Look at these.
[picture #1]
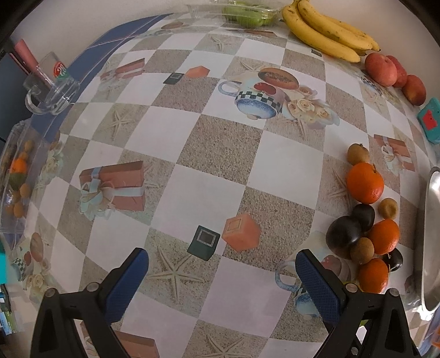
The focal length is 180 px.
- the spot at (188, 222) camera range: 5.6 in.
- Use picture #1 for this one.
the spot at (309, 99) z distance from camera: 7.1 in.
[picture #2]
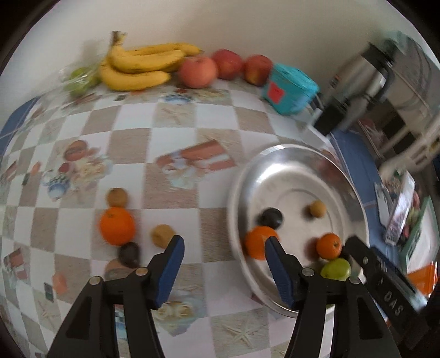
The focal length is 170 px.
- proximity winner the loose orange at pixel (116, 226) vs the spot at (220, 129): The loose orange at pixel (116, 226).
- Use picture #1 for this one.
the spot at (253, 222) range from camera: 5.5 in.
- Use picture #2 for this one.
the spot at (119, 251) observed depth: 5.5 in.
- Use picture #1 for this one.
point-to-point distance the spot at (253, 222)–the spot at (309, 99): 6.4 in.
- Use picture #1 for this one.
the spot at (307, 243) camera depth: 5.2 in.
